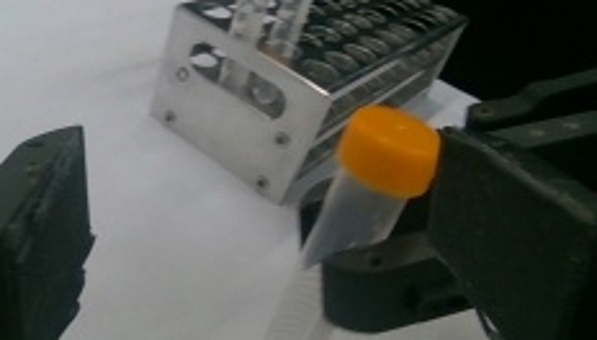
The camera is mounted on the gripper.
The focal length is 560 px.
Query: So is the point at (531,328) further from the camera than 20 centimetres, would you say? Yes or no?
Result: No.
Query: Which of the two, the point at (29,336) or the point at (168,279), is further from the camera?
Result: point at (168,279)
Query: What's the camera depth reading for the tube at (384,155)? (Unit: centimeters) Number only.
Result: 11.9
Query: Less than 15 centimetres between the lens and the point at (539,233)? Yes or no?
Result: Yes.
